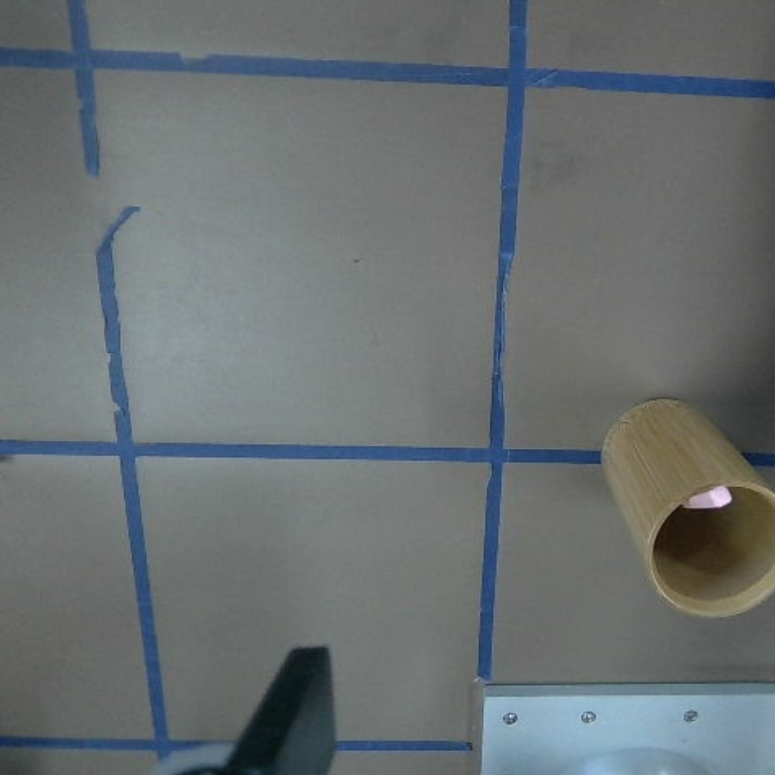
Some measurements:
### How much is the width of the bamboo cup @ x=717, y=560?
(A) 4 centimeters
(B) 8 centimeters
B

### I'd like the real length of the bamboo cup @ x=717, y=560, please.
(A) 10 centimeters
(B) 5 centimeters
(C) 7 centimeters
(D) 14 centimeters
D

